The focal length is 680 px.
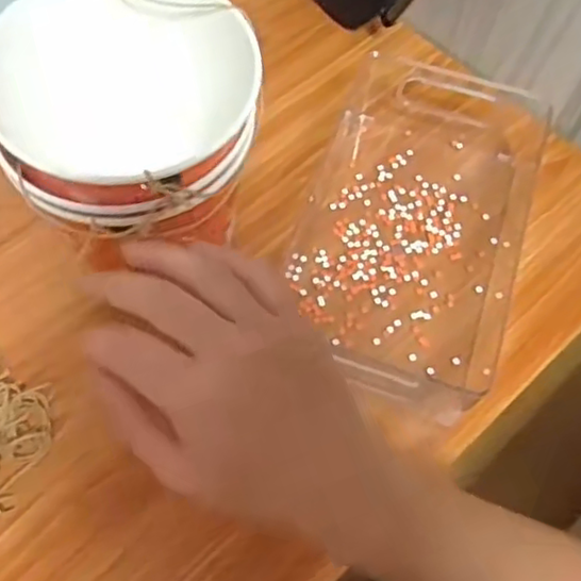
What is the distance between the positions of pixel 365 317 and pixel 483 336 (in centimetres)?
8.7

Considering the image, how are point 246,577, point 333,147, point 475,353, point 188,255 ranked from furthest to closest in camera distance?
1. point 333,147
2. point 475,353
3. point 246,577
4. point 188,255

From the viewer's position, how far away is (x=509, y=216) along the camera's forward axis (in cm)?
55.1

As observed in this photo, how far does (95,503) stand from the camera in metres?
0.446

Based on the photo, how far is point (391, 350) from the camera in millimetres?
503

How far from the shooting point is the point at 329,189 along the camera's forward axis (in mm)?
564

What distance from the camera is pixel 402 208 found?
1.841 feet

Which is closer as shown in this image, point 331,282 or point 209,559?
point 209,559

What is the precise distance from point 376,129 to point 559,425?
0.891 meters

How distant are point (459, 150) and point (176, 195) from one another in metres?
0.310

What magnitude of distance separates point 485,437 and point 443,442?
885 mm

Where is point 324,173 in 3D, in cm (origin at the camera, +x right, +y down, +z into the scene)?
(2.8, -9.7, 56.9)

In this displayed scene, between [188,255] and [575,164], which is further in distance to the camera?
[575,164]

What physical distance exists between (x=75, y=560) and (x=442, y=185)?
0.395 metres

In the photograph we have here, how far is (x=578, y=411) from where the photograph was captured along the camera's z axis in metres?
1.261

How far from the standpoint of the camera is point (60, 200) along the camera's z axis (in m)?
0.386

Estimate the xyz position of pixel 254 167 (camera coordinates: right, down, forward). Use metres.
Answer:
(-0.030, -0.102, 0.563)

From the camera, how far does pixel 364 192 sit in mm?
566

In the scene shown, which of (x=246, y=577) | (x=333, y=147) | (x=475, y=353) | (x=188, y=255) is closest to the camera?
(x=188, y=255)

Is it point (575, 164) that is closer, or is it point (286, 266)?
point (286, 266)

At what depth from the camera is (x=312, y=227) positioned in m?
0.548

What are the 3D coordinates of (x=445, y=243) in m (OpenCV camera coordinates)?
(0.123, -0.038, 0.549)

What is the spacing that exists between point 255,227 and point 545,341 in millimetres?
239
